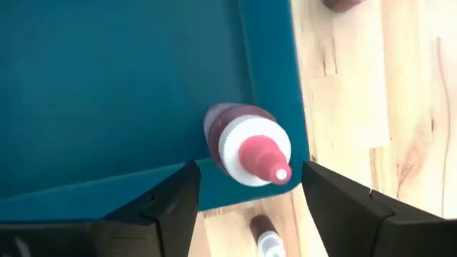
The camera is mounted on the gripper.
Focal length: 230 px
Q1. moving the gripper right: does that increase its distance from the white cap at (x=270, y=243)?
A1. No.

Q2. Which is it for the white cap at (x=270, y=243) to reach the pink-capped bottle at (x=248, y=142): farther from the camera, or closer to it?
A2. Closer.

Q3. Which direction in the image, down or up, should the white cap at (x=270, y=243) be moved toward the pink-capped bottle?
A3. Up.

